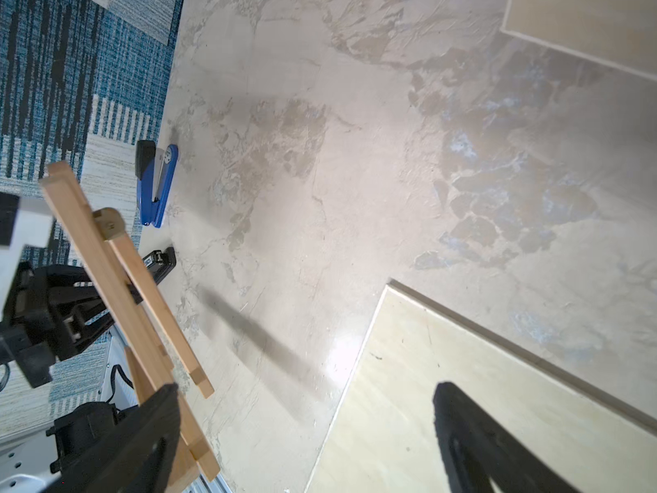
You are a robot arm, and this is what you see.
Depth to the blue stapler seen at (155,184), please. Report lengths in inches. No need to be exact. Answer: 19 inches
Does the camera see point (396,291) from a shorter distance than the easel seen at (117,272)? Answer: No
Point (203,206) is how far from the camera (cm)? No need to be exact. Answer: 44 centimetres
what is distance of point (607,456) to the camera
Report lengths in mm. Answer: 177 millimetres
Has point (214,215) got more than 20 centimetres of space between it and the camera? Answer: Yes
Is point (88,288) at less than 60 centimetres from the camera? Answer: Yes
